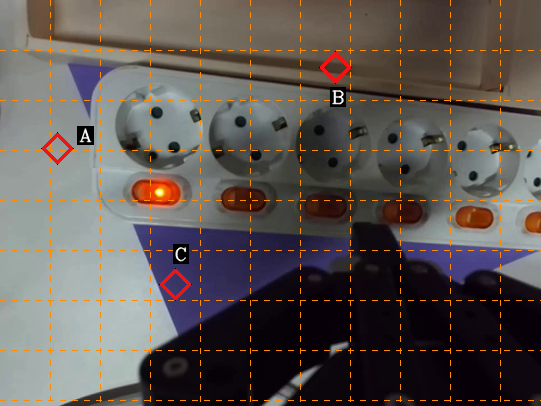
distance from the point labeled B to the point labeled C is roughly 15.7 centimeters
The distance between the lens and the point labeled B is 23.7 centimeters.
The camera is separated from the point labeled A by 23.4 centimeters.
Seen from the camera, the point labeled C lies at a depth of 24.8 centimeters.
